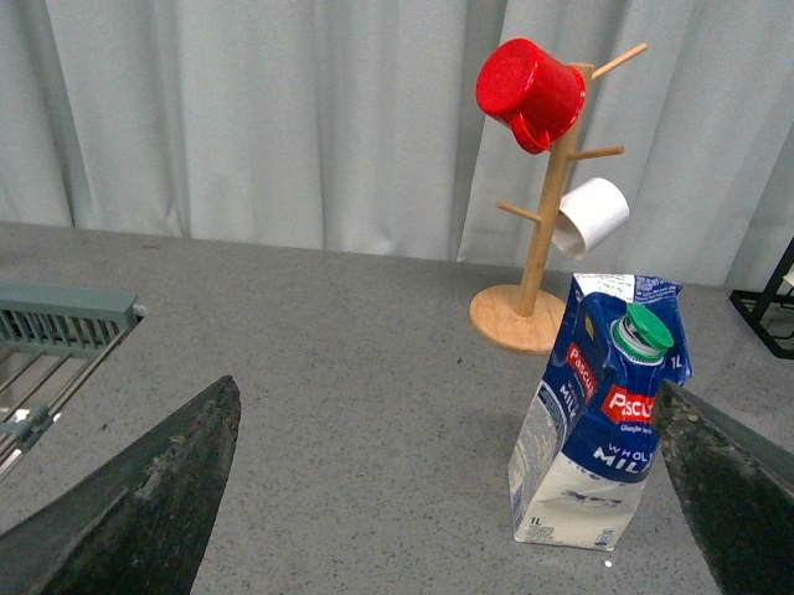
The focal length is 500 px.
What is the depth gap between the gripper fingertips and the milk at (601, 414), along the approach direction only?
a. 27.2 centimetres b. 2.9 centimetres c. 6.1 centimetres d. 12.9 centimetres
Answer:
d.
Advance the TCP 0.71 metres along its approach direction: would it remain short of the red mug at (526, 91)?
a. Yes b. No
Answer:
b.
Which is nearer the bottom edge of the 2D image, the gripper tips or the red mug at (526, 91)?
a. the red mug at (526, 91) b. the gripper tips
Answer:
b.
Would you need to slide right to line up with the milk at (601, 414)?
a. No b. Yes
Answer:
b.
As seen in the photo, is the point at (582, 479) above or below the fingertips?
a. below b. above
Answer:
a.
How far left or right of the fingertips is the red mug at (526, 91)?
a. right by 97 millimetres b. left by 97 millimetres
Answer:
a.
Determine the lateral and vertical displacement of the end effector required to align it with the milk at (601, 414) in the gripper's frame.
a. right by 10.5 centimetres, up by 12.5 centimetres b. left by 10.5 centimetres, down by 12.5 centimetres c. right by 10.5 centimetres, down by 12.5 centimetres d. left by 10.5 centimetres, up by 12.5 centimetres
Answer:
c.
